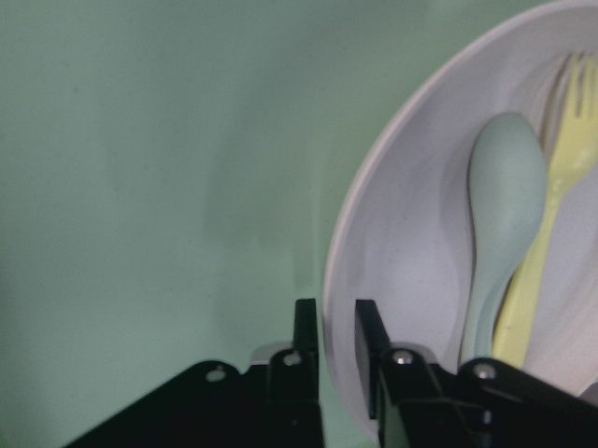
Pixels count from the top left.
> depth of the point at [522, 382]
About 0.111 metres
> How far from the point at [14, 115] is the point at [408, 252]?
About 0.144 metres
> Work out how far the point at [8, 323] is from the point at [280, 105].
About 0.111 metres
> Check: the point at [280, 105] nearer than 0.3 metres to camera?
Yes
